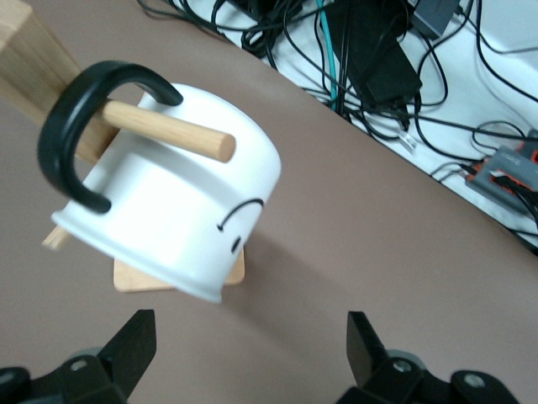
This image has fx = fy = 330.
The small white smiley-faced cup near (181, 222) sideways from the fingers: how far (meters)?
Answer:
Left: 0.030 meters.
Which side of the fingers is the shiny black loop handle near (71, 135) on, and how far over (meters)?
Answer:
Left: 0.061 meters.
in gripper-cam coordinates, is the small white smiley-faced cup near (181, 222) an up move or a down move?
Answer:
Up.
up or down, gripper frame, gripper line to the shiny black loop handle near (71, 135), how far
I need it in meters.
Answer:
Up: 0.091 meters.
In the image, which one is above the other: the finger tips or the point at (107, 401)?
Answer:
The finger tips.
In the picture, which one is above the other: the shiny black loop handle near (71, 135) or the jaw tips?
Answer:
The shiny black loop handle near (71, 135).
